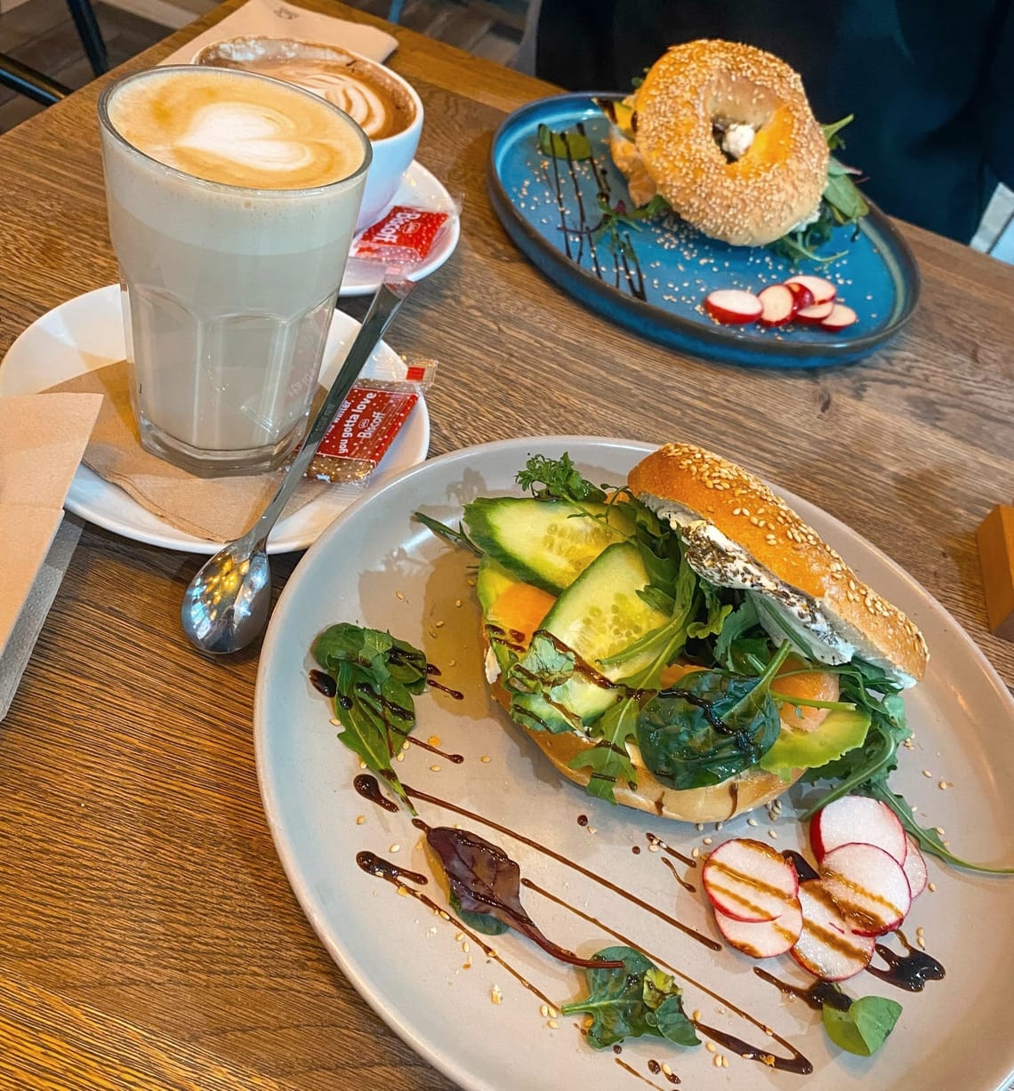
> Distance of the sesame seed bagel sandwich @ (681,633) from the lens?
About 0.395 m
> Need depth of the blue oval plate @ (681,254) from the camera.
About 0.644 m
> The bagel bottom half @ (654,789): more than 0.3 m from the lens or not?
Yes
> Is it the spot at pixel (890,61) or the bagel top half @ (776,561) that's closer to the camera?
The bagel top half @ (776,561)
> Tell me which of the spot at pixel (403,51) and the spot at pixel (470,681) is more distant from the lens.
The spot at pixel (403,51)
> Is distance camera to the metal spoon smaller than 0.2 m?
No
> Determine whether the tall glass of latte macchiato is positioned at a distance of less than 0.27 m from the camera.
No
